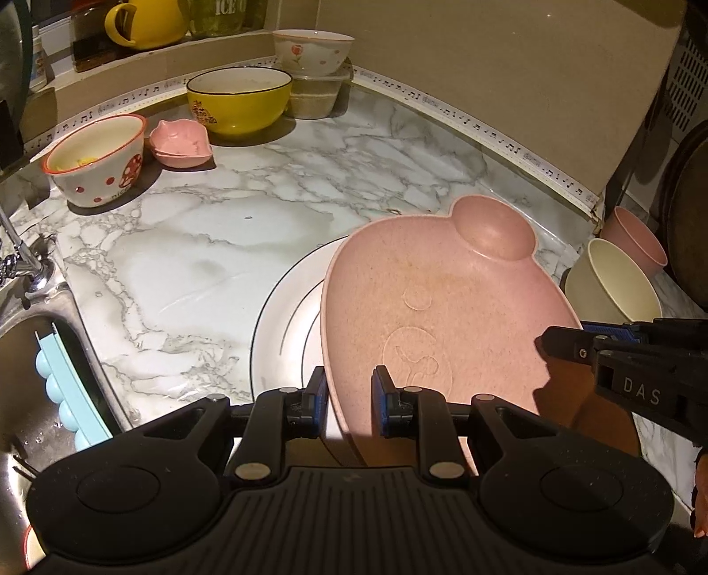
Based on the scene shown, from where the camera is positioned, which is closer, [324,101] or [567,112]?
[567,112]

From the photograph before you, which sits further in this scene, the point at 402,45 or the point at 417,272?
the point at 402,45

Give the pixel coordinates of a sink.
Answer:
(26, 354)

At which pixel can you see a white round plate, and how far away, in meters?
[287, 319], 0.191 meters

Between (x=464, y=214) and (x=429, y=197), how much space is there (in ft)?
0.419

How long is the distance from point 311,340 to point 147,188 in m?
0.250

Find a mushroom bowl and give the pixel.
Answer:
(94,159)

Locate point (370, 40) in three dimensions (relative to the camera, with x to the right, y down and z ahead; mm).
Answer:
(28, -370, 377)

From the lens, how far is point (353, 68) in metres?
0.424

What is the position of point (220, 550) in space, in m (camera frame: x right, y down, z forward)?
(-0.020, 0.040, 0.037)

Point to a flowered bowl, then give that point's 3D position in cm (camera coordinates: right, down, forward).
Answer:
(311, 51), at (-4.9, -30.4, 33.2)

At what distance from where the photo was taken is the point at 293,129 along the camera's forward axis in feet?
1.312

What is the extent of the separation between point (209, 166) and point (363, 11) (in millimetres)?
322

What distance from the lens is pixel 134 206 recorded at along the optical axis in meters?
0.269

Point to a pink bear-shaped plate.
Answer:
[442, 305]

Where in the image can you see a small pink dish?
(178, 142)

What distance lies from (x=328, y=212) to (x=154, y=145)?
0.220 meters

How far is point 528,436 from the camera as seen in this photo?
0.074 meters

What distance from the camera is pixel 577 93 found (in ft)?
0.811

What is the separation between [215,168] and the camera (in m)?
0.320

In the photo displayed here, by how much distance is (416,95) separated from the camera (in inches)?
15.33

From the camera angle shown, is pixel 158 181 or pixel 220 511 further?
pixel 158 181

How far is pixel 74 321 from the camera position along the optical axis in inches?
8.07
